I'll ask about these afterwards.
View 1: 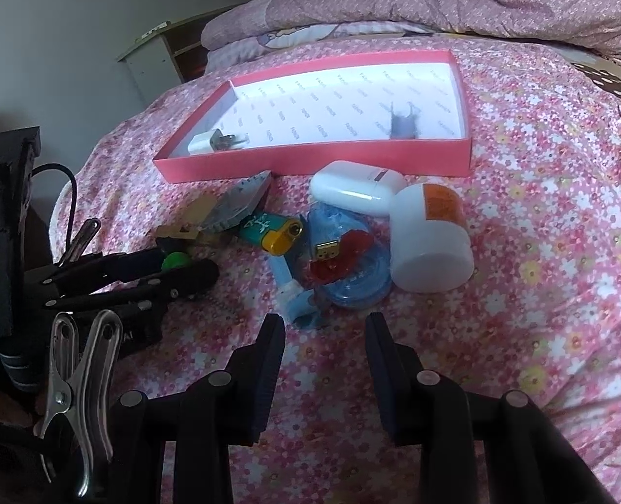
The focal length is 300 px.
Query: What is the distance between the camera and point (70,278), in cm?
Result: Approximately 15.0 centimeters
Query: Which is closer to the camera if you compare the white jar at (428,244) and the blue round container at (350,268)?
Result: The white jar
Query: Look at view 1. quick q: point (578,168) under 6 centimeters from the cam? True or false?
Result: False
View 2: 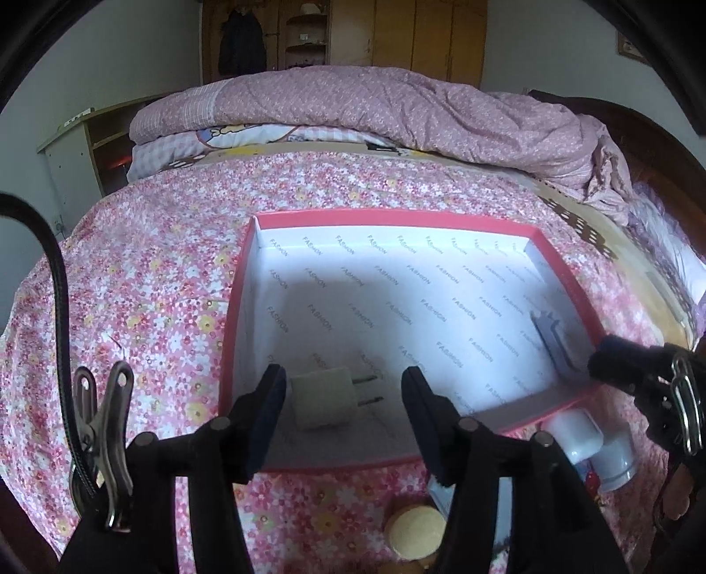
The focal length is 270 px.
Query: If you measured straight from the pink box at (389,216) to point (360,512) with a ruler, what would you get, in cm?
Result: Approximately 21.0 centimeters
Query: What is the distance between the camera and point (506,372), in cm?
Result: Approximately 15.9 centimeters
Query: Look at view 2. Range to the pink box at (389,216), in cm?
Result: Approximately 21.4 centimeters
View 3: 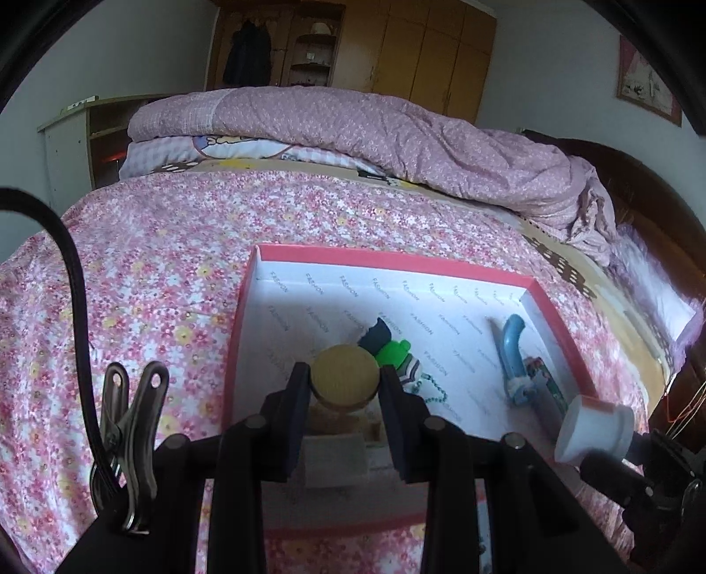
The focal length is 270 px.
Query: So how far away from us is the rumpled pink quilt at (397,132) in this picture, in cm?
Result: Approximately 60.1 centimeters
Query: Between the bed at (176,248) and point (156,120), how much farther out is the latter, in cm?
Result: Approximately 25.9 centimeters
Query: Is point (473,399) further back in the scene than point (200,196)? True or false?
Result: False
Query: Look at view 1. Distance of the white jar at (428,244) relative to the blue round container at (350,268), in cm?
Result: Approximately 3.9 centimeters
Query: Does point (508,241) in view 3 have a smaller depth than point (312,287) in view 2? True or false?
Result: False
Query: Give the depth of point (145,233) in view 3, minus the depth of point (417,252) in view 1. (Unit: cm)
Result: 9.1 centimeters
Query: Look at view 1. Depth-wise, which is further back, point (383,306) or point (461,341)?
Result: Point (383,306)
